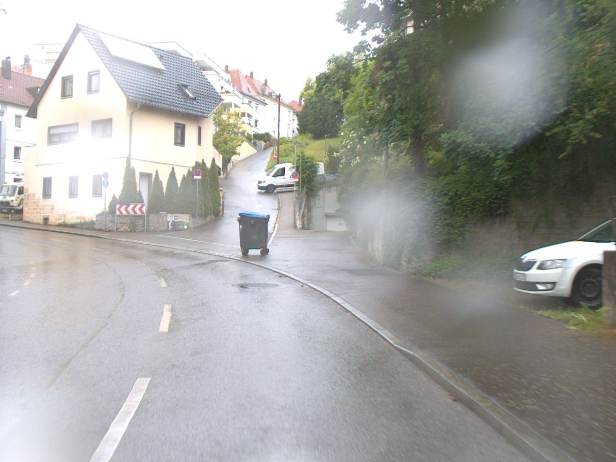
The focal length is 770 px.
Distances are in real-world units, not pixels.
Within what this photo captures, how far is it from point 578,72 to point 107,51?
1714 inches

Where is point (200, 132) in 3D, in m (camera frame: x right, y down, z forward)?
(-6.97, -6.08, 49.55)

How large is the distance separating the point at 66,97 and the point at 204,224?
12431 millimetres

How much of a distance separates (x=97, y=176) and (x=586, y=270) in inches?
1460

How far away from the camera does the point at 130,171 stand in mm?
42217

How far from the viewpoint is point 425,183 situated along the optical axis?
19213mm

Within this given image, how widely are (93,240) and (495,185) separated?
2841 cm

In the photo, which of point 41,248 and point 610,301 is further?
point 41,248

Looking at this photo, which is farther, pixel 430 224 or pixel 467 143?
pixel 430 224

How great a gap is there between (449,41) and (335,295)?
878 centimetres

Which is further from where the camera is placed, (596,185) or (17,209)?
(17,209)

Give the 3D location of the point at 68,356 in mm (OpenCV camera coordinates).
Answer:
(-2623, 1313, 8322)

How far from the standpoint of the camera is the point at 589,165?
18.7 metres

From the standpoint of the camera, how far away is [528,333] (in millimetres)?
9749

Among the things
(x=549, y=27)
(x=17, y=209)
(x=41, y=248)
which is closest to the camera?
(x=549, y=27)

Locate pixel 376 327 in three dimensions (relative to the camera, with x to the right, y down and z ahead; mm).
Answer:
(942, 1283, 10800)

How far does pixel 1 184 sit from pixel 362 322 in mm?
53859

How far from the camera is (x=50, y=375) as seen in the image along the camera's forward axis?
7483 millimetres

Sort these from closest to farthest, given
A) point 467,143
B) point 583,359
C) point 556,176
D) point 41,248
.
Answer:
1. point 583,359
2. point 467,143
3. point 556,176
4. point 41,248

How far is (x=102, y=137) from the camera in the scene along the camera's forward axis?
148 ft

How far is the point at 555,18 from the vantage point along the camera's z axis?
5.69m

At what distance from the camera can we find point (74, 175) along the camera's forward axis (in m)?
46.3

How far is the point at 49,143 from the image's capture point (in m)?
47.9
